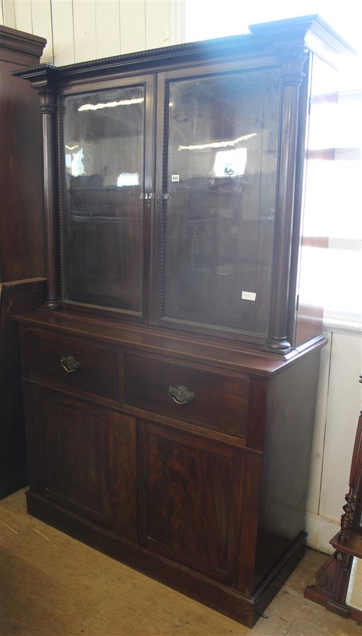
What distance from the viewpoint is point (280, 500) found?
5.96ft

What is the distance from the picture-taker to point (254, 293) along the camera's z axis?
1.68m

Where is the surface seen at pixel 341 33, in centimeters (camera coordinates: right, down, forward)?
(56, -100, 180)

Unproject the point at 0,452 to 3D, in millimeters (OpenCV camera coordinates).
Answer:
(-834, 623, 2385)

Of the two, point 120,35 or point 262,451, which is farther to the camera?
point 120,35

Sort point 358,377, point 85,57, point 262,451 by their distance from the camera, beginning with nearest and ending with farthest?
point 262,451 → point 358,377 → point 85,57

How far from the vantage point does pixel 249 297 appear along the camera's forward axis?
66.9 inches

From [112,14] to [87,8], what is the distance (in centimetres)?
16

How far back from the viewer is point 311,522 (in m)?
2.11

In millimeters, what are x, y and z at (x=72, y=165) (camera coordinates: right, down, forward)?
(-442, -620, 2098)

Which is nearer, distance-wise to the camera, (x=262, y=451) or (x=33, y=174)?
(x=262, y=451)

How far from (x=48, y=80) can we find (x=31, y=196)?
0.57 meters

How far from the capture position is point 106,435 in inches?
78.0

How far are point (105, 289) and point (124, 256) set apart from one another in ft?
0.57

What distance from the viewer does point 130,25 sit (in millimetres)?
2223

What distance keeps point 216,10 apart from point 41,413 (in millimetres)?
1789

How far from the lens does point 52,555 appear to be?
6.84 ft

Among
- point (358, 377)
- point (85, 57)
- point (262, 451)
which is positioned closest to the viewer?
point (262, 451)

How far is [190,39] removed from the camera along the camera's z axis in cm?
209

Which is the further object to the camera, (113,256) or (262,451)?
(113,256)

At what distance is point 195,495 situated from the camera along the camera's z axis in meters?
1.79

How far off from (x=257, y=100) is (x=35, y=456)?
1.70 m

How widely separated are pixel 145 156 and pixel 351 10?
861mm
